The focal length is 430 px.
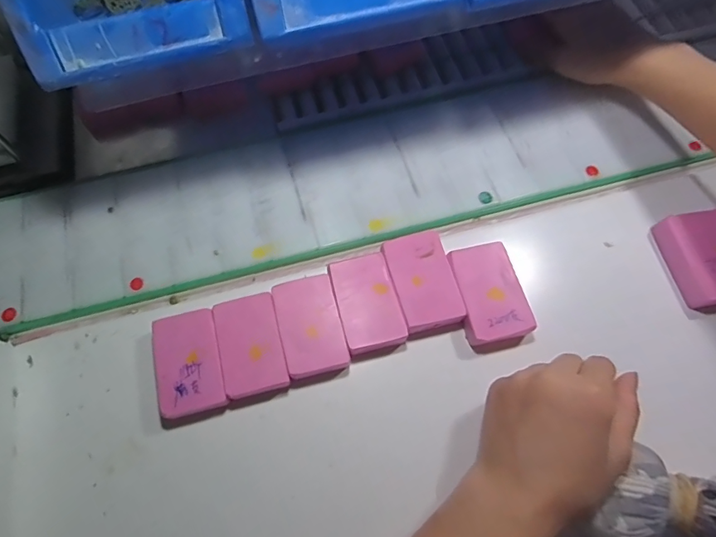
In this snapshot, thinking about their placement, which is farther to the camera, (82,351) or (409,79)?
(409,79)

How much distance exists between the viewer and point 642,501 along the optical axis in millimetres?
254

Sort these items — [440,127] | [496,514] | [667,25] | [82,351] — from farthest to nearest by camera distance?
1. [667,25]
2. [440,127]
3. [82,351]
4. [496,514]

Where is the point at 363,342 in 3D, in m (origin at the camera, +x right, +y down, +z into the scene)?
(0.003, 0.052, 0.306)

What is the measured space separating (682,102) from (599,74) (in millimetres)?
71

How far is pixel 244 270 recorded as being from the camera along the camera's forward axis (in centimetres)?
33.1

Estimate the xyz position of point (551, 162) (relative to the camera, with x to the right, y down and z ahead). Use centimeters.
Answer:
(16.4, -9.1, 38.3)

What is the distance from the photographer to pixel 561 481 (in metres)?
0.234

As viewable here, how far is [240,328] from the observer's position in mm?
302

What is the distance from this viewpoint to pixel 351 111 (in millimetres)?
405

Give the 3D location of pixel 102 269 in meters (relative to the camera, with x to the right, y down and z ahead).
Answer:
(-0.200, 0.001, 0.325)

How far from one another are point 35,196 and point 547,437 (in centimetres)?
41.7

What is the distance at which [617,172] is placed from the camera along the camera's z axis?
1.243 feet

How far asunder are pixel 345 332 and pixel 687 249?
26.6 centimetres

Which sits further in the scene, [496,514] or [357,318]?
[357,318]

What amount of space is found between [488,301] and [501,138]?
157mm

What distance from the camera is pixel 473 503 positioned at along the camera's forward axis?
247 mm

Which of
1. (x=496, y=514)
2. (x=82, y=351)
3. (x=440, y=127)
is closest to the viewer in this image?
(x=496, y=514)

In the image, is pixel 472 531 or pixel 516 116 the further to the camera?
pixel 516 116

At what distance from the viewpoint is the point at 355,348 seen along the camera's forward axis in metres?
0.304

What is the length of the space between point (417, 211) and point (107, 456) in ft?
0.941

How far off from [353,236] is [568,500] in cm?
21.6

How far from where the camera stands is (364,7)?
0.253 meters
